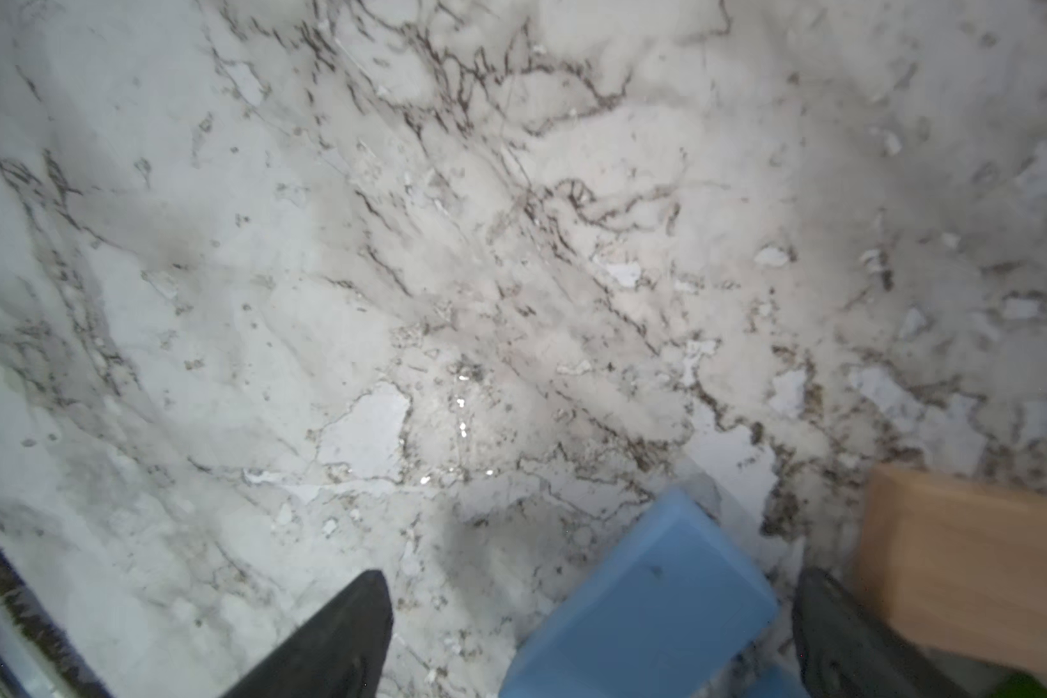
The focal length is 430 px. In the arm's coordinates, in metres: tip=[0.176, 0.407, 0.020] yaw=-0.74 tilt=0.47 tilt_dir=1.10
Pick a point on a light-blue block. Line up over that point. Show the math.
Light-blue block: at (677, 600)
Spot straight below the gripper: (582, 599)
Offset right in the picture ≈ 0.020 m
Offset up in the picture ≈ 0.003 m
Picture right, in the arm's axes = (cos(yaw), sin(yaw)) = (cos(-0.74), sin(-0.74)) = (0.738, -0.674)
Picture up, in the arm's axes = (-sin(yaw), cos(yaw)) = (0.674, 0.738)
Move = offset right × picture right + offset up × picture up = 0.020 × (0.738, -0.674) + 0.003 × (0.674, 0.738) = (0.017, -0.011) m
Target = tip + move = (0.176, 0.407) + (0.017, -0.011) = (0.193, 0.396) m
Length of the move = √(0.017² + (-0.011)²) = 0.02025 m
Lined up to begin with (within 0.02 m)? 0.02025 ≥ 0.02, so no
